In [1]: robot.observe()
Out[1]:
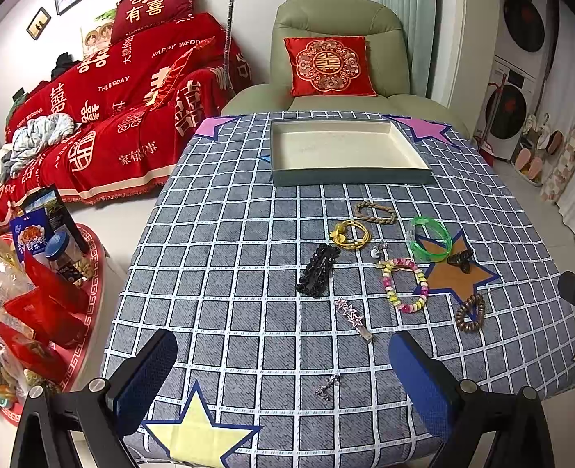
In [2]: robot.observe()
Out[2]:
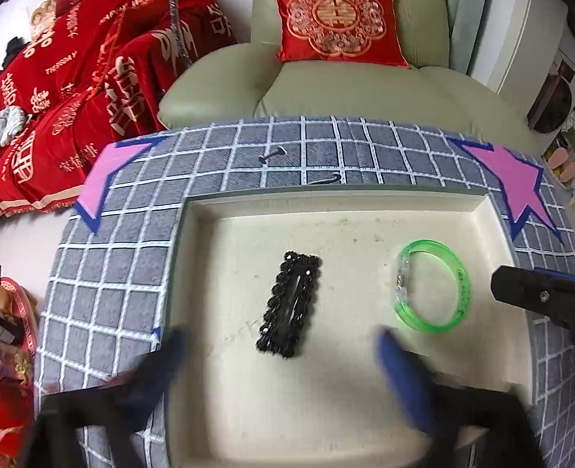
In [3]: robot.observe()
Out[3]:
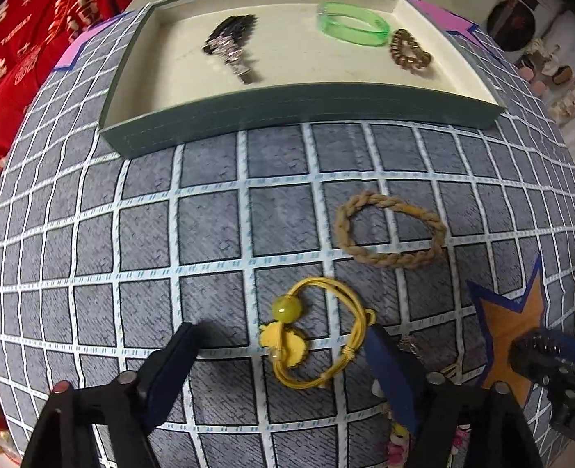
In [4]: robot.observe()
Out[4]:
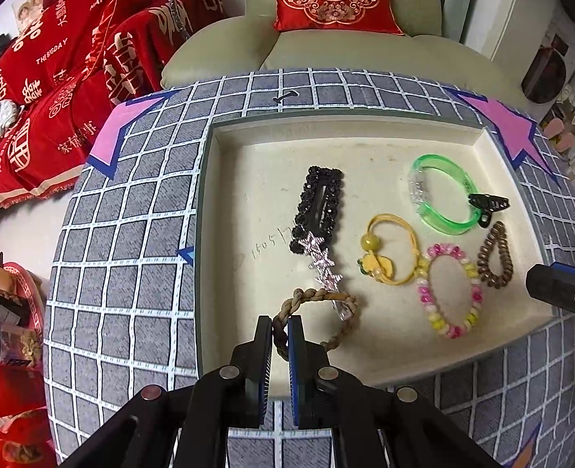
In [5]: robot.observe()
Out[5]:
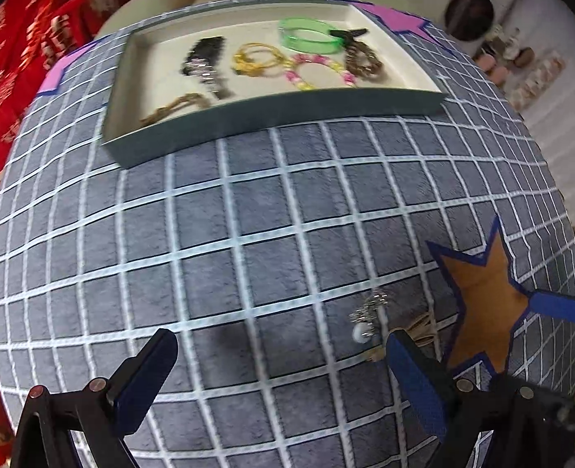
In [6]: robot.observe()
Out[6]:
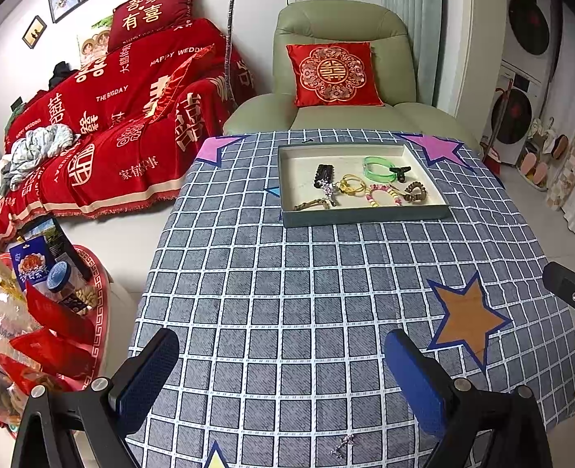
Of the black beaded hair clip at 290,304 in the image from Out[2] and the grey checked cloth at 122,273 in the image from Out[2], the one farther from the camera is the grey checked cloth.
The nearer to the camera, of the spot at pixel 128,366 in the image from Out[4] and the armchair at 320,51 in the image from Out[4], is the spot at pixel 128,366 in the image from Out[4].
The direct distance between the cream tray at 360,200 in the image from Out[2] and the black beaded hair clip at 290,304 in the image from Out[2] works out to 107 millimetres.
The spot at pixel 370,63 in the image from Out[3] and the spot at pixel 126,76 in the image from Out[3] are 190 millimetres apart.
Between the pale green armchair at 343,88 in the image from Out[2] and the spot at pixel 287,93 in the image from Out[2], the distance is 138 millimetres.
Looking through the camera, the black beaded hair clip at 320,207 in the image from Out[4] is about 190 millimetres away.
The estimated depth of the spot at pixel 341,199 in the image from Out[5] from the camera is 167 millimetres.
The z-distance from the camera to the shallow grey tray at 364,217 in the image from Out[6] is 394 millimetres.
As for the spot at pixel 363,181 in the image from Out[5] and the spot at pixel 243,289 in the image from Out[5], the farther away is the spot at pixel 363,181 in the image from Out[5].
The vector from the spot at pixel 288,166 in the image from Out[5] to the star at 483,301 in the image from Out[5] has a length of 186 millimetres.
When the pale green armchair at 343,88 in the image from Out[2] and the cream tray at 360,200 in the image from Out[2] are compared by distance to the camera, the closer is the cream tray.
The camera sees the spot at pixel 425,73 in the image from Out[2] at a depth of 653 millimetres.
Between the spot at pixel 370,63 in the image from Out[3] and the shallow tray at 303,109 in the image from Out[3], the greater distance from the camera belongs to the spot at pixel 370,63 in the image from Out[3].
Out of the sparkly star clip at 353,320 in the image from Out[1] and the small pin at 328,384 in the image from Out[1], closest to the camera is the small pin.
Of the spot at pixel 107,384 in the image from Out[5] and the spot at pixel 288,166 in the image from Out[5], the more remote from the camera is the spot at pixel 288,166 in the image from Out[5].
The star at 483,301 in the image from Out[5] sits 154 millimetres from the camera.
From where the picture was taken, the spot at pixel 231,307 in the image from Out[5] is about 139 millimetres away.
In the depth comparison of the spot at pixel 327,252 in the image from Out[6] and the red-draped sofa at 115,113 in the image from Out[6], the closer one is the spot at pixel 327,252 in the image from Out[6].
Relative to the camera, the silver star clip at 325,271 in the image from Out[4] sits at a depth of 166 millimetres.
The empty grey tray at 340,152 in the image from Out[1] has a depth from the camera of 492 millimetres.
